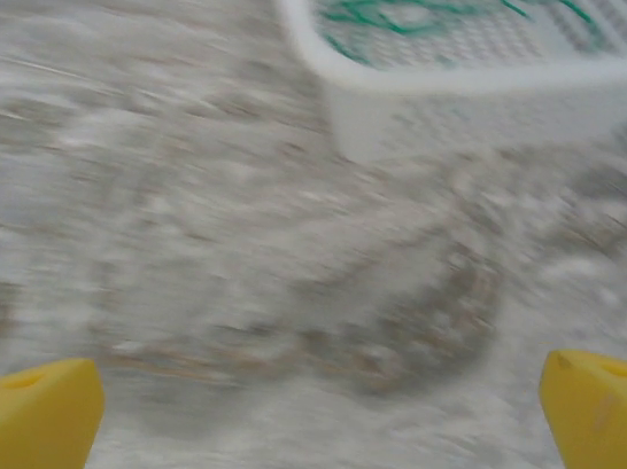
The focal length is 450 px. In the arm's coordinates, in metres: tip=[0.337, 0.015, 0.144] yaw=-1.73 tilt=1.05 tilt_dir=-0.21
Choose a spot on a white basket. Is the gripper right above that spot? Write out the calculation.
White basket: at (523, 83)
Spot straight below the gripper: (301, 449)
Offset right in the image ~ 0.087 m
Offset up in the image ~ 0.120 m
Image right, in the arm's axes = (cos(yaw), sin(yaw)) = (cos(-1.73), sin(-1.73)) = (-0.159, -0.987)
Image up, in the arm's axes = (-sin(yaw), cos(yaw)) = (0.987, -0.159)
Move = offset right * image right + offset up * image up = 0.087 * (-0.159, -0.987) + 0.120 * (0.987, -0.159) = (0.105, -0.105) m
Target = tip + move = (0.337, 0.015) + (0.105, -0.105) = (0.442, -0.090) m
Distance to move = sqrt(0.105**2 + (-0.105)**2) = 0.148 m
Lined up (within 0.02 m)? 0.148 >= 0.02, so no
